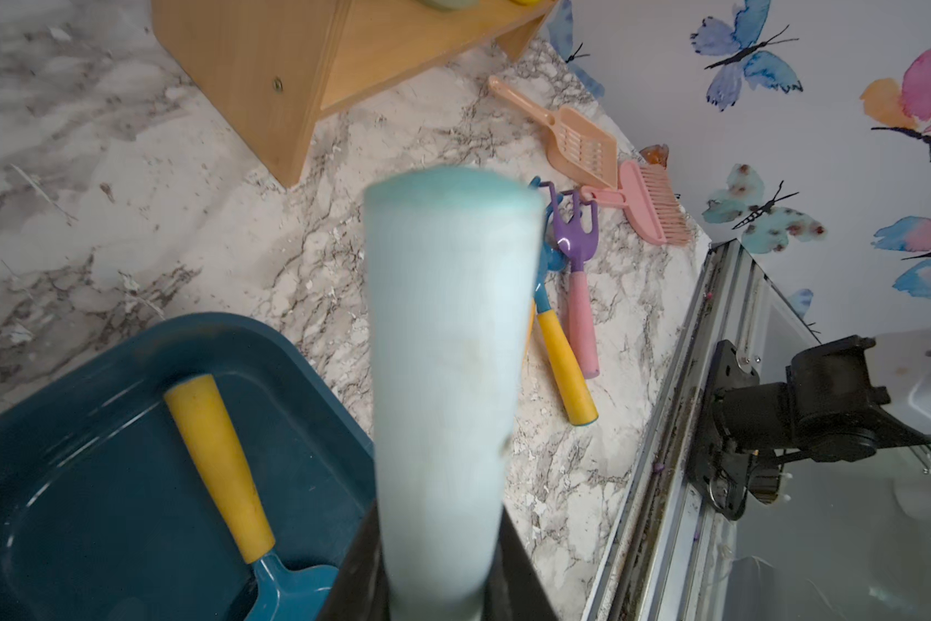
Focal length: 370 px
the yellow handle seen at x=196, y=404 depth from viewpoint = 8.1 inches
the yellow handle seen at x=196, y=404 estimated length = 4.0 inches
